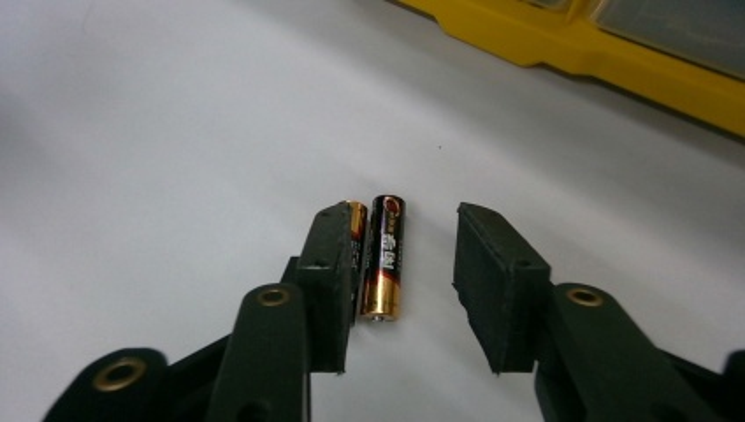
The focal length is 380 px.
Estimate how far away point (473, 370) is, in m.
0.134
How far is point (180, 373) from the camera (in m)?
0.061
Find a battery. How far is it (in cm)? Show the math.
Position in the image: (382, 285)
Edge pixels: (378, 321), (388, 196)
Span in pixels = sqrt((388 - 378)^2 + (321 - 196)^2) = 125 px
True span ≈ 4.9 cm
Distance = focal length * true span / span in pixels = 380 * 4.9 / 125 = 14.9 cm
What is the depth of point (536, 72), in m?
0.197
